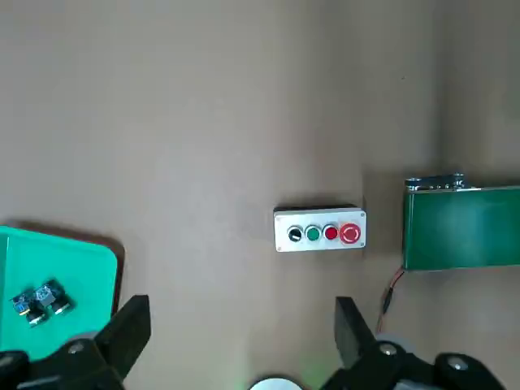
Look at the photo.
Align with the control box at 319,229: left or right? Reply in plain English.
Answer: The control box at 319,229 lies to the gripper's right.
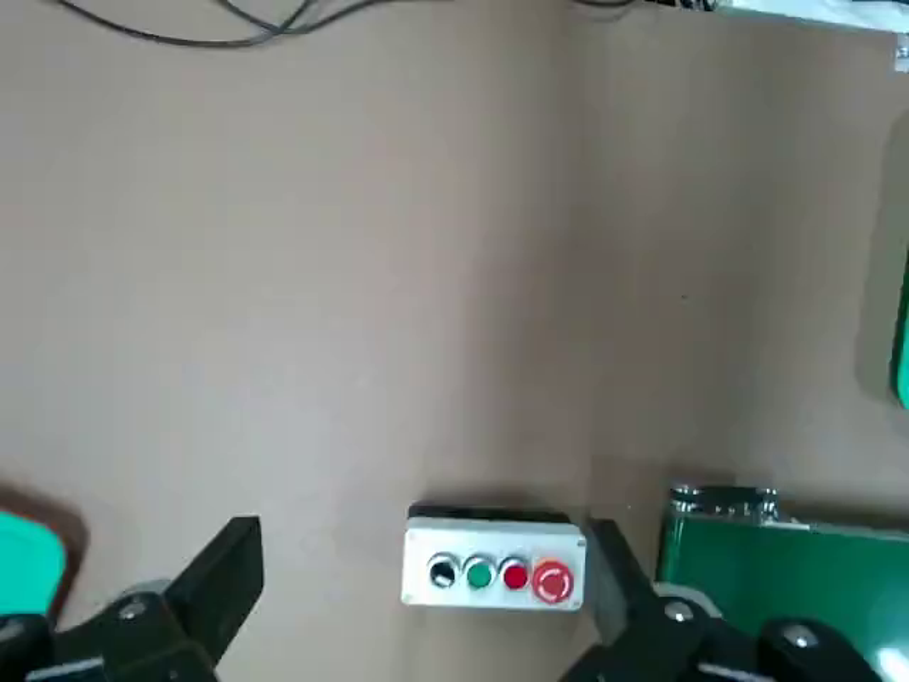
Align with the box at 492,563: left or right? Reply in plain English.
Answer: The box at 492,563 lies to the gripper's right.
